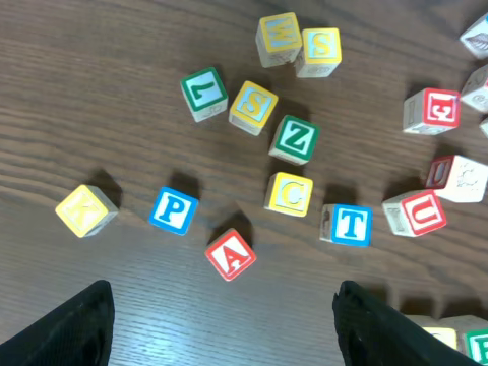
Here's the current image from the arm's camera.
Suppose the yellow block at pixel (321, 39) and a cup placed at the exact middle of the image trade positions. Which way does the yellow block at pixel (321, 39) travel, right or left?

Left.

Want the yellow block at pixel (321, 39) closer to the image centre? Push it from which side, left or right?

Right.

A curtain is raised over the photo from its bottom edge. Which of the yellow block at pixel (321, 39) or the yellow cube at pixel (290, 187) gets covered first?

The yellow cube.

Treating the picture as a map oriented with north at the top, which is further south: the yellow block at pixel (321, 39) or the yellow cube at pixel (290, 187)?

The yellow cube.

